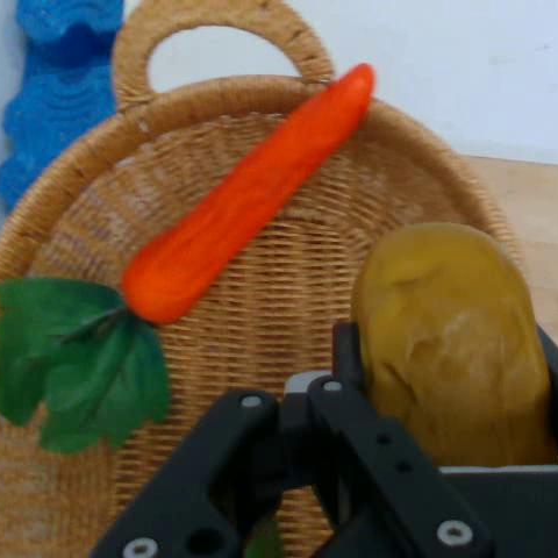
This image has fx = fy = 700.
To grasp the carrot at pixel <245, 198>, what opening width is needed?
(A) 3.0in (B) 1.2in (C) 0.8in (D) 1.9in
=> B
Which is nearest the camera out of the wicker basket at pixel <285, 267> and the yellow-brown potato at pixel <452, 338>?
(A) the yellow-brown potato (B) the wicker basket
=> A
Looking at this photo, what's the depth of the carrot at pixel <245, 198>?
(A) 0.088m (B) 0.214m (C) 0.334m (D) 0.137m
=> C
